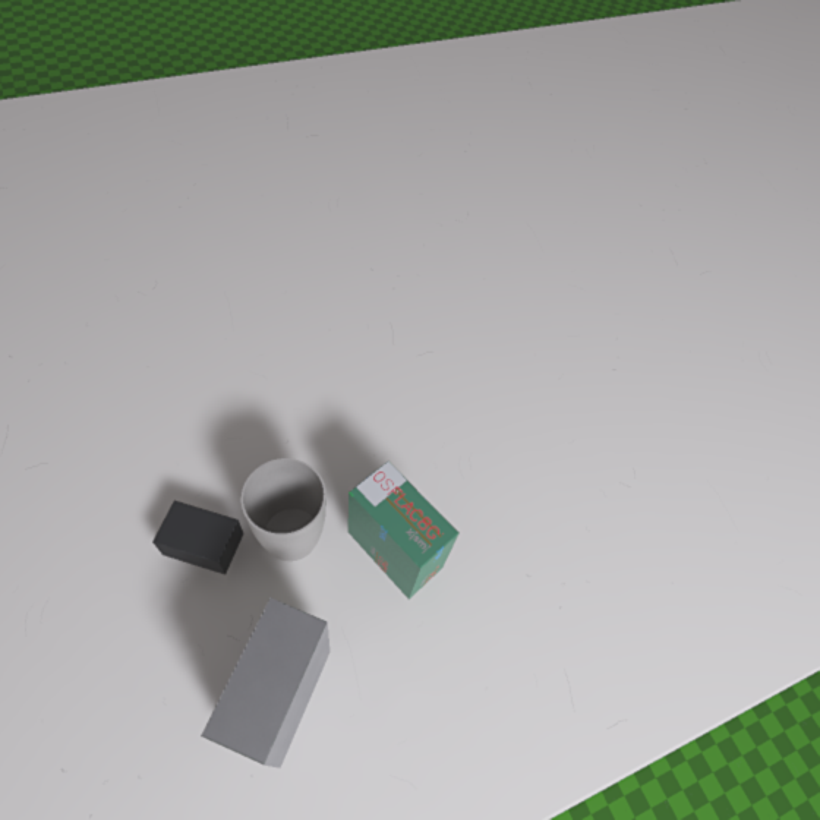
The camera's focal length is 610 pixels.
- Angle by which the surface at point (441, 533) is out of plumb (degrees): 89
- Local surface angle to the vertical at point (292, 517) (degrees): 89
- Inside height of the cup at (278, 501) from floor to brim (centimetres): 7.3
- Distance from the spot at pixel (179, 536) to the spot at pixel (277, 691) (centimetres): 15.4
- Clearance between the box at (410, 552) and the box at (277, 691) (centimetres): 6.6
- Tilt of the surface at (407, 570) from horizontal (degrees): 90
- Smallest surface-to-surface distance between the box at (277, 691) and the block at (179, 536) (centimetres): 6.1
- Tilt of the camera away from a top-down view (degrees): 32
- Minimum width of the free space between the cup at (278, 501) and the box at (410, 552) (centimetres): 1.5
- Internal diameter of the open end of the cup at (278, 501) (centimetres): 5.3
